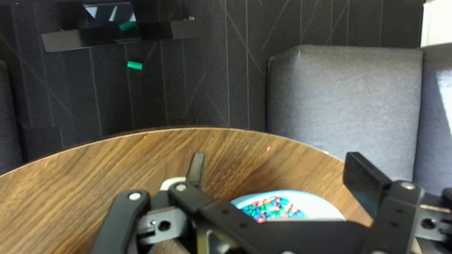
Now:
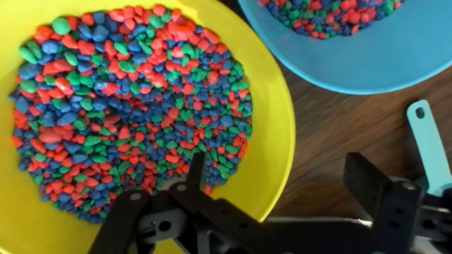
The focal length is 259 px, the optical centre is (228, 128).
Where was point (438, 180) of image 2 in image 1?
out of view
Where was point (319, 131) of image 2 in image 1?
out of view
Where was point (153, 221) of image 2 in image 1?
on the gripper
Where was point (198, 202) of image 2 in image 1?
on the gripper
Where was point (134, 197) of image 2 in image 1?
on the gripper
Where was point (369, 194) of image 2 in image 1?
on the gripper
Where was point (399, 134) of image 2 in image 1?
out of view
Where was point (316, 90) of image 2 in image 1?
out of view
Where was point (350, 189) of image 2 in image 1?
on the gripper
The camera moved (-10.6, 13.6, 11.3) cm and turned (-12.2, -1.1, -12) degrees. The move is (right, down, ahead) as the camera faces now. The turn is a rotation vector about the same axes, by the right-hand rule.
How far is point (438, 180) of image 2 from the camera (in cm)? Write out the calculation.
In image 1: out of view, so can't triangulate
Depth by eye ≈ 24.3 cm
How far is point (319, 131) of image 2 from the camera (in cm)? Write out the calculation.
In image 1: out of view, so can't triangulate
Depth by eye ≈ 23.1 cm
